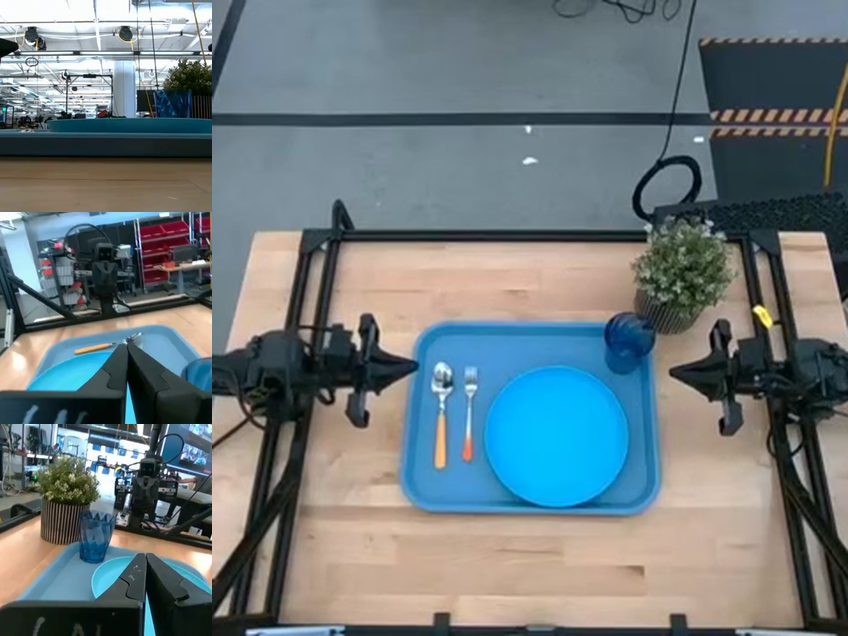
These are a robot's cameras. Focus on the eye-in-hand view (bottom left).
length (the cup at [95, 536]) (inches): 5.2
the cup at [95, 536] grasp width (inches): 2.9
